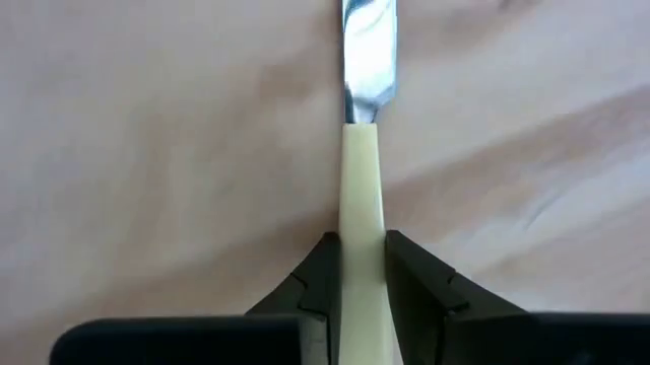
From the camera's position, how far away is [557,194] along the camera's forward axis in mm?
125

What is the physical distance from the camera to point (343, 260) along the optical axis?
0.350 feet

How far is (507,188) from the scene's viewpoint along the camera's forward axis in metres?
0.12

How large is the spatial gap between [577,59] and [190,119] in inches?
5.23

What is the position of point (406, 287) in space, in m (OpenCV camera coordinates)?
(0.019, 0.024, 0.077)

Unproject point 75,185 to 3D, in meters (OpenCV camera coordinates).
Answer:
(-0.072, 0.000, 0.093)

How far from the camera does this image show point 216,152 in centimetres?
9.9

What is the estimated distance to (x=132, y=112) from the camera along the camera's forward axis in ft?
0.30

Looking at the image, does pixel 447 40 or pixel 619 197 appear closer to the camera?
pixel 447 40

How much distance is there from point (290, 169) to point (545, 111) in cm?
9.4

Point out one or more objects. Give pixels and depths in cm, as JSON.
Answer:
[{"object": "cream-handled utensil", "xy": [361, 217], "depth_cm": 10.7}]

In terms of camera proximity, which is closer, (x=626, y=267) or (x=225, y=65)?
(x=225, y=65)

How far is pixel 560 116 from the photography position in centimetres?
11.9

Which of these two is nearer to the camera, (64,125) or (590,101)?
(64,125)

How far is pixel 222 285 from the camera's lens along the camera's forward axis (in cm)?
10.7

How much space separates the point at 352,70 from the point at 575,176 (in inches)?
3.80

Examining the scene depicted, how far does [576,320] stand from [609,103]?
0.412 ft

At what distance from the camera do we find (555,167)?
4.83 inches
